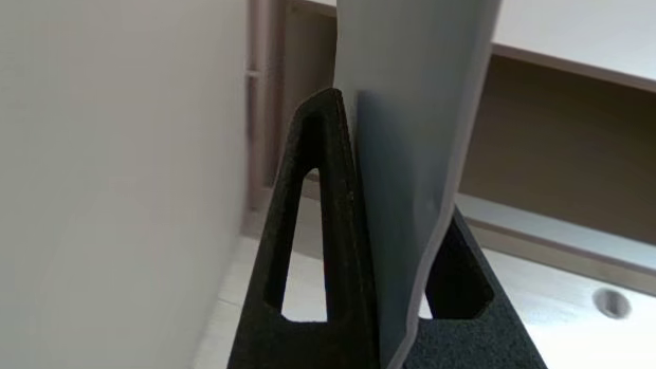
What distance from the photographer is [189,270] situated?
89.5 cm

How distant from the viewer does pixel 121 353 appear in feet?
2.275

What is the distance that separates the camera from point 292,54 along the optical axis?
101.8 centimetres

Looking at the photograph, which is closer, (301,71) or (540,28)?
(540,28)

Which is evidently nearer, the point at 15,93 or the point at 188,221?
the point at 15,93

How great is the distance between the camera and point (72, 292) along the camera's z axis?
53.8 cm

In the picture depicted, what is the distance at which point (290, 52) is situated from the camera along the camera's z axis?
1005mm

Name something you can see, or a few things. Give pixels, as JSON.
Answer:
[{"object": "sign", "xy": [434, 14]}]

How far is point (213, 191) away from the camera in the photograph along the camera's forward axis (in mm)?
921

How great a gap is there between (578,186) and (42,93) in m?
1.037

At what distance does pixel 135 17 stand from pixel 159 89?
9.9cm

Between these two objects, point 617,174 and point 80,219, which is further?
point 617,174

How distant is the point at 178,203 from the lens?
0.773 m

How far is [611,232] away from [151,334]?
0.797m

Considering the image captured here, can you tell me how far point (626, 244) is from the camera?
1.182 metres

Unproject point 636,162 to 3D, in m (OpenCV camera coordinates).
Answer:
(0.566, -0.044, 1.313)

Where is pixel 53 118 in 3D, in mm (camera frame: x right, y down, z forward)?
(-179, -43, 443)

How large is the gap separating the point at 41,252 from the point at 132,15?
0.195 m
